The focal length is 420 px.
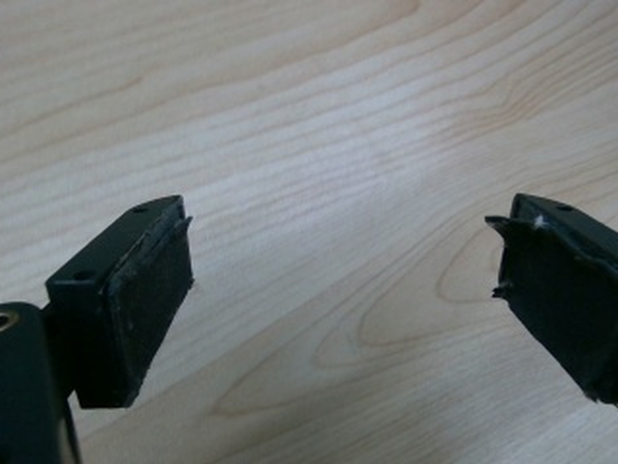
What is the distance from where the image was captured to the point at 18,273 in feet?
0.442

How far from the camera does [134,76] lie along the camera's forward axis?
0.562 feet

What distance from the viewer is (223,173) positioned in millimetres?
152

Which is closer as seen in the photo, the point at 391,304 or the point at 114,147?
the point at 391,304

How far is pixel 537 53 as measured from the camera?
0.594ft

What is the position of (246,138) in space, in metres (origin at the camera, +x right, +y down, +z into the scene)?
(-0.024, -0.035, 0.159)

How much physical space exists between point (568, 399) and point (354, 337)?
65mm

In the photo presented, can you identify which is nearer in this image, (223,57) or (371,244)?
(371,244)

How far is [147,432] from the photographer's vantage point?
0.379 feet

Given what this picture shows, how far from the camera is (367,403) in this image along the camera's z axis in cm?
11.9

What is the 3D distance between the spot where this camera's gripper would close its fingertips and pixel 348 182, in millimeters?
46

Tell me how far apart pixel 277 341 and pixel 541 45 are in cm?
17.2

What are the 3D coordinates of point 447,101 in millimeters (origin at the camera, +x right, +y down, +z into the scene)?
(56, -53, 168)

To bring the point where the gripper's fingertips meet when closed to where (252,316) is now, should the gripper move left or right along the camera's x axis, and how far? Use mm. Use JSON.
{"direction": "left", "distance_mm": 25}

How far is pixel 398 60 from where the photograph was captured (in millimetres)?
177

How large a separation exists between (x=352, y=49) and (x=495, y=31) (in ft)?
0.219

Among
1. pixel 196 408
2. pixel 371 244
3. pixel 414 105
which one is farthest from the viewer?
pixel 414 105

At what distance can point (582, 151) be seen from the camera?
158 millimetres

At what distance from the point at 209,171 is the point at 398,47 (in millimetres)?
99

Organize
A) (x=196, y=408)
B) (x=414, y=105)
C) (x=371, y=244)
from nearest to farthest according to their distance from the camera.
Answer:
(x=196, y=408)
(x=371, y=244)
(x=414, y=105)

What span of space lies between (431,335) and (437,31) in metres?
0.136

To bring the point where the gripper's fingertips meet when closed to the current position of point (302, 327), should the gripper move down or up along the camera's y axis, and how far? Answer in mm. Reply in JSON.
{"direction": "down", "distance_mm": 34}

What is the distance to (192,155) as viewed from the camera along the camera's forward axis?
155 millimetres

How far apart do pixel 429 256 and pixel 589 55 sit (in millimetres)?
128

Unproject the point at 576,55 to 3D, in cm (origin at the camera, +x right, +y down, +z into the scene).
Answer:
(11.8, -7.8, 18.1)

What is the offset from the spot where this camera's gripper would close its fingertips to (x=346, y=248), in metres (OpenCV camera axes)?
(0.005, 0.010, 0.032)
